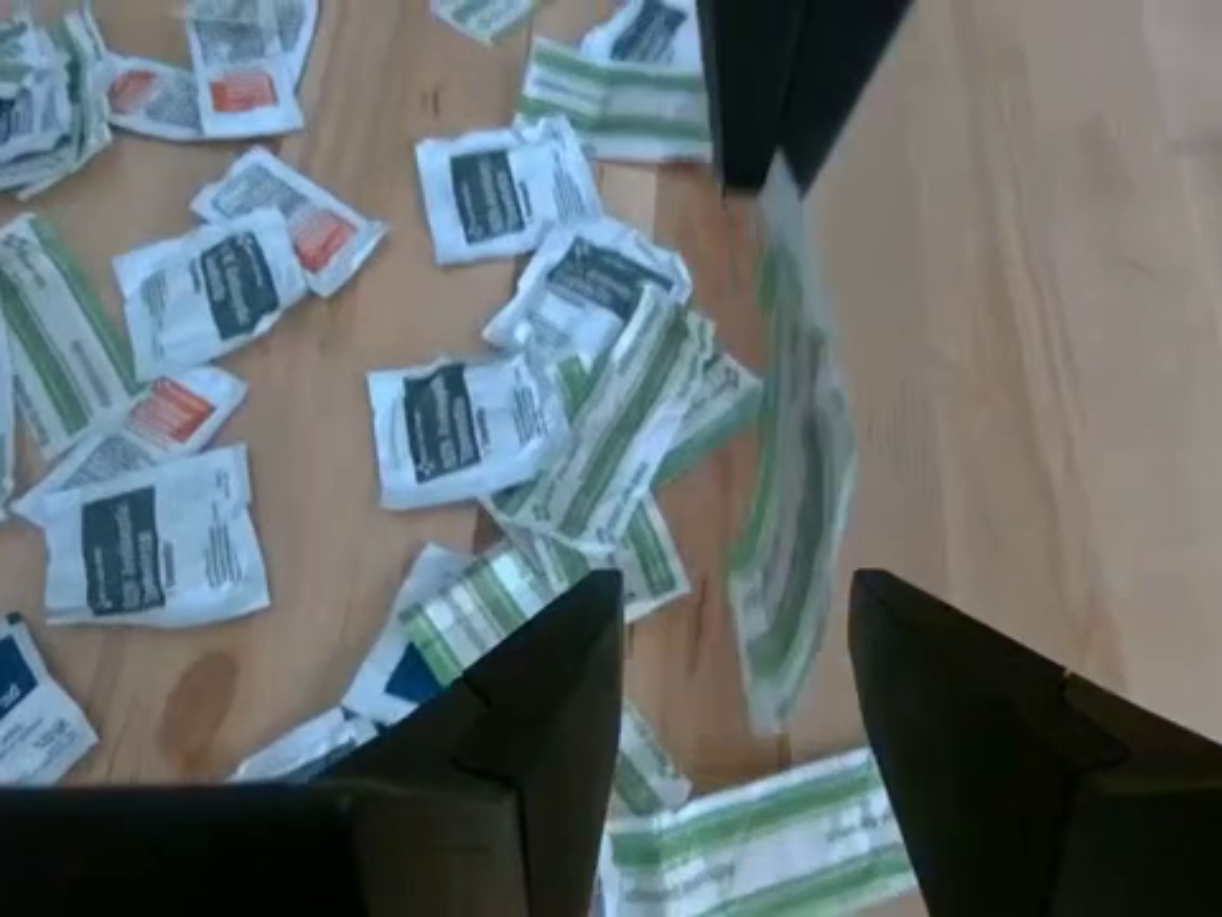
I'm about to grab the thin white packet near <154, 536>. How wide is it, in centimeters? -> 5.6
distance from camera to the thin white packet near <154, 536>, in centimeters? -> 22.7
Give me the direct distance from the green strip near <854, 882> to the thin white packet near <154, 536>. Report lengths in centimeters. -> 20.6
